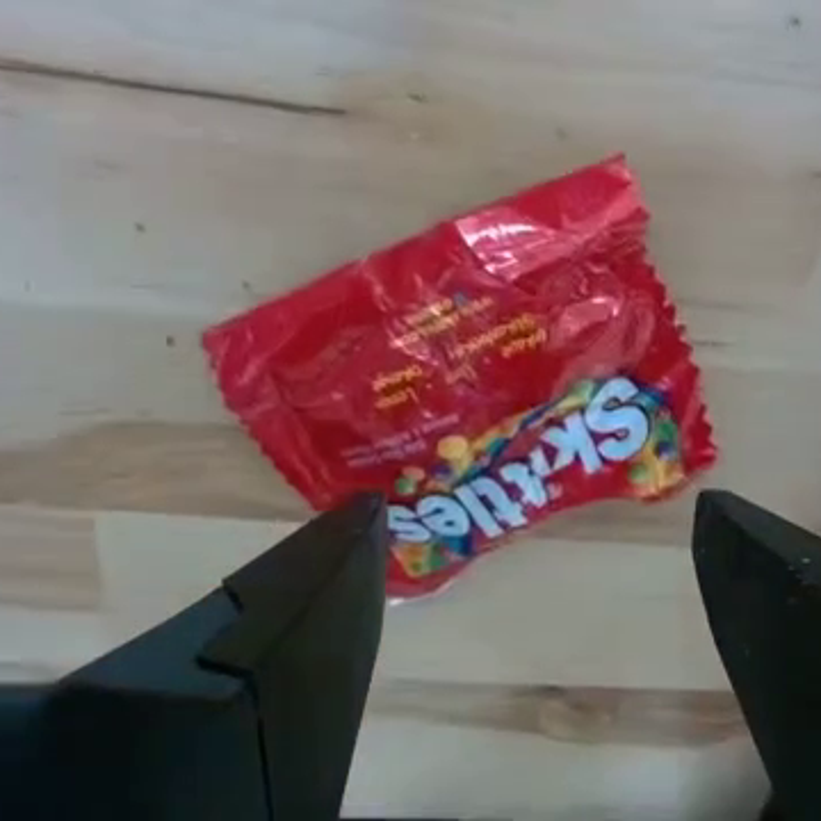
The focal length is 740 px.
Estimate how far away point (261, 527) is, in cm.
15.5
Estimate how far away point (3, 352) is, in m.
0.134
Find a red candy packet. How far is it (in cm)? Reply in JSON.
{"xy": [466, 377], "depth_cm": 13.1}
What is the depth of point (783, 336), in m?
0.143
